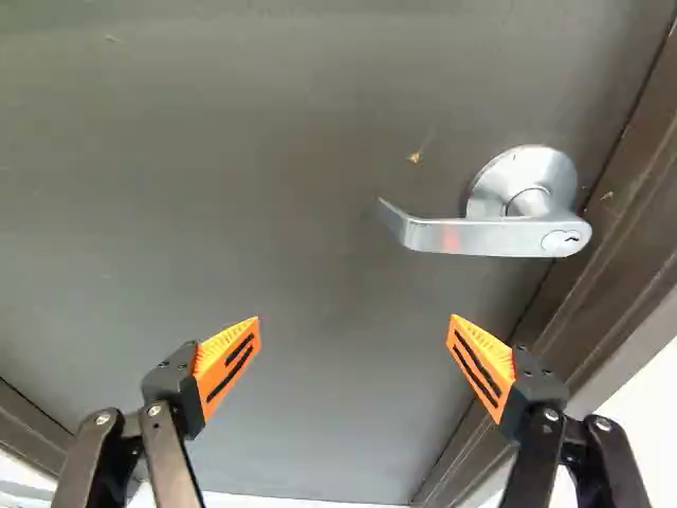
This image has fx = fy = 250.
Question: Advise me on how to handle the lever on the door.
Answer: Grip the lever near its free end and press it down gently, without forcing it if it resists.

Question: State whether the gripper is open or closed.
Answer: It is open

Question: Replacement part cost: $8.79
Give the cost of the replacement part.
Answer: $8.79

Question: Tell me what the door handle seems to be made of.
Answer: Silver-coloured metal

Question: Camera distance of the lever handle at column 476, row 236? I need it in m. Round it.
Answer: The lever handle at column 476, row 236 has a depth from the camera of 0.17 meters.

